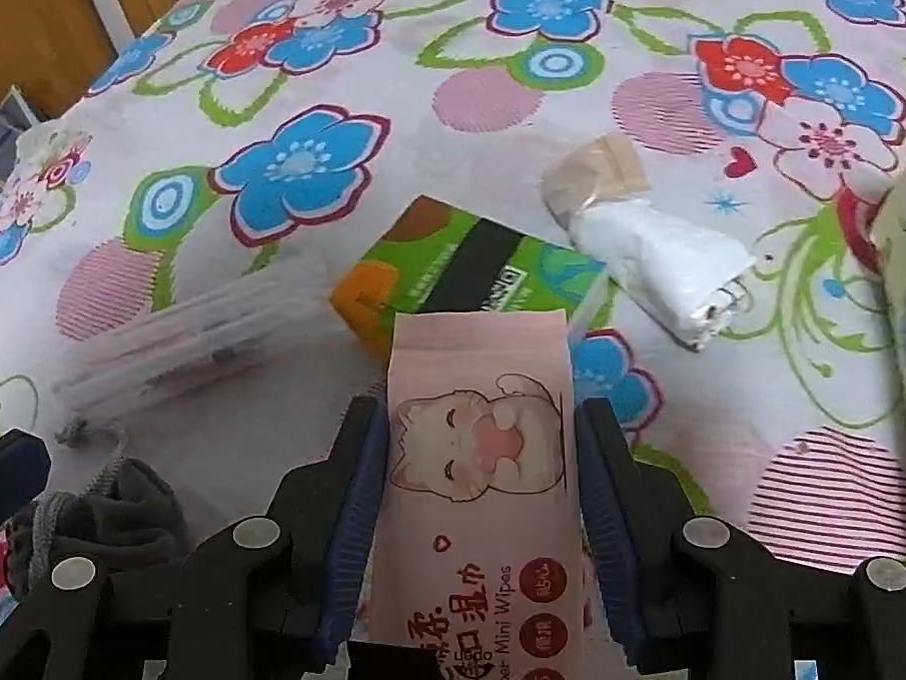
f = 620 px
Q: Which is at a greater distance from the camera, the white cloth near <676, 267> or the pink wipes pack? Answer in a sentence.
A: Out of the white cloth near <676, 267> and the pink wipes pack, the one further from the camera is the white cloth.
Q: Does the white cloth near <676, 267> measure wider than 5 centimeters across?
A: No.
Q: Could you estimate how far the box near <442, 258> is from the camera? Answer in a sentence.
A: As far as I can tell, the box near <442, 258> is 19.2 centimeters from the camera.
